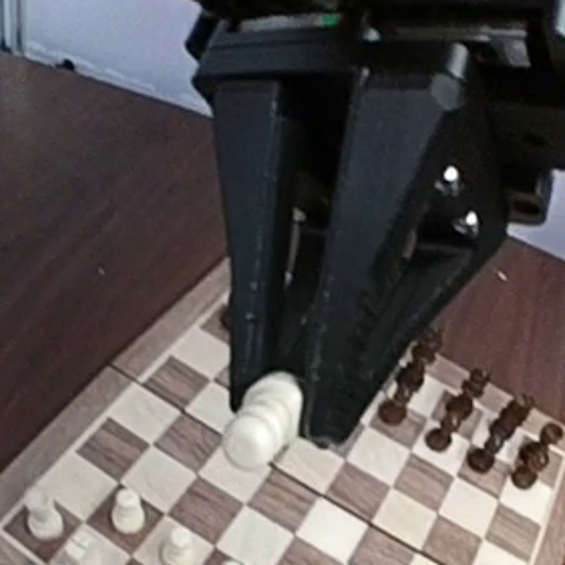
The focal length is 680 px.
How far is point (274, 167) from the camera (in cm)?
14.8
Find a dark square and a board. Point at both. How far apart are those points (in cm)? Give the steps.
Dark square: pixel (115, 447), depth ≈ 35.9 cm
Board: pixel (407, 547), depth ≈ 35.0 cm
Gap in the image plane ≈ 16.7 cm
Depth gap = 35.9 - 35.0 = 0.9 cm
Total distance = sqrt(gap in the image plane^2 + depth gap^2) = sqrt(16.7^2 + 0.9^2) = 16.7 cm
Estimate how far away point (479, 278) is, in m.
0.558
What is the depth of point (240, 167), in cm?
15.2
